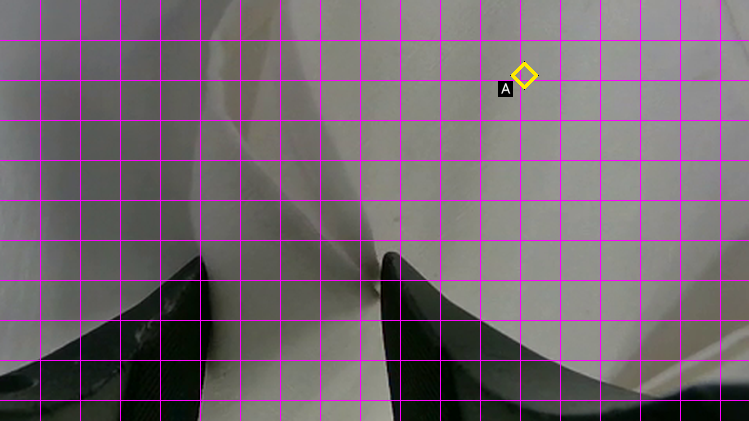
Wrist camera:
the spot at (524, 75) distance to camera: 6.7 inches.
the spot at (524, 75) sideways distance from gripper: Right: 2.6 inches.
